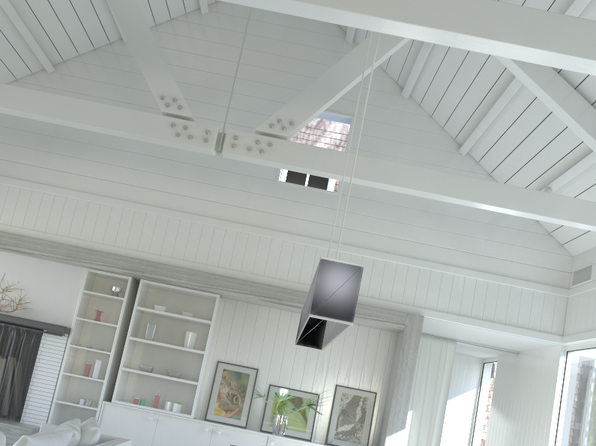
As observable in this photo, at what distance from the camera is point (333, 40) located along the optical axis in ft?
27.6

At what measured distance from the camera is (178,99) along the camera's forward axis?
5.66 meters

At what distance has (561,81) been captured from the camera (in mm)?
5837

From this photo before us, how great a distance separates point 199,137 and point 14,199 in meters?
3.33

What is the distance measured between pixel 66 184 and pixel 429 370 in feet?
17.0

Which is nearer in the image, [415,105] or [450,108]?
[450,108]

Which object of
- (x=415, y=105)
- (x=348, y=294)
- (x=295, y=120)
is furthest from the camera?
(x=415, y=105)

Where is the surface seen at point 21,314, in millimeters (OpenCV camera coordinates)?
(-3184, 1054, 7512)

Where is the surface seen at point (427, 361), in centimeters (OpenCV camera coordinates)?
(174, 186, 875)

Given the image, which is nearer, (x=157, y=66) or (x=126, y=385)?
(x=157, y=66)

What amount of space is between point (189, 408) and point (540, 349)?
4394mm

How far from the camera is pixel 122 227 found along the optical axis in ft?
25.3

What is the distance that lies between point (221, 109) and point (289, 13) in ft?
15.7

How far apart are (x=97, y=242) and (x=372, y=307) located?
3.27m

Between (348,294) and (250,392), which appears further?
(250,392)

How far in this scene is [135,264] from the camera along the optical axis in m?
7.53

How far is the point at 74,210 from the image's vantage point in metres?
7.74

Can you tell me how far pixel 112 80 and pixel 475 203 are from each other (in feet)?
15.7

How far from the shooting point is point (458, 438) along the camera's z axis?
10226 mm

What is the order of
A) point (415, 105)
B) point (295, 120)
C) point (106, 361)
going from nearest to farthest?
point (295, 120), point (106, 361), point (415, 105)

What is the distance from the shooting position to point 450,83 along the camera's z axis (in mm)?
7360

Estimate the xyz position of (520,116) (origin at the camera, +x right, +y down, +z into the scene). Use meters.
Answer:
(2.22, -1.06, 6.77)

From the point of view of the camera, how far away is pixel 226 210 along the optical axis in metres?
7.81
